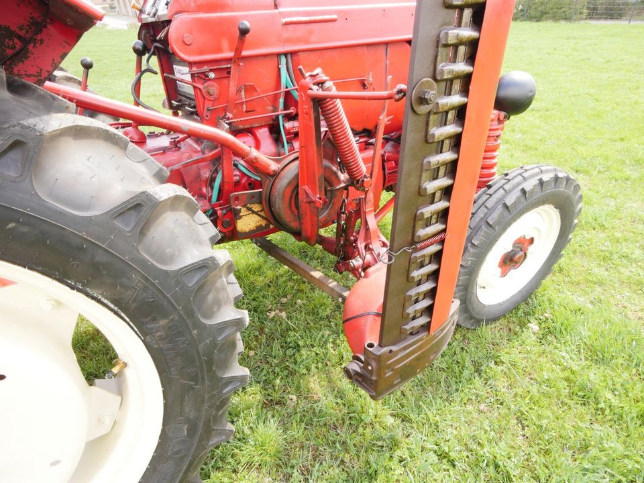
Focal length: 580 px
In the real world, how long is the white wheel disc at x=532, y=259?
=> about 0.45 metres
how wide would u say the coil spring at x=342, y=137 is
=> about 0.06 metres
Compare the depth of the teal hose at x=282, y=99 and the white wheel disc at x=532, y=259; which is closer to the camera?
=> the teal hose
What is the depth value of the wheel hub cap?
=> about 2.13 metres
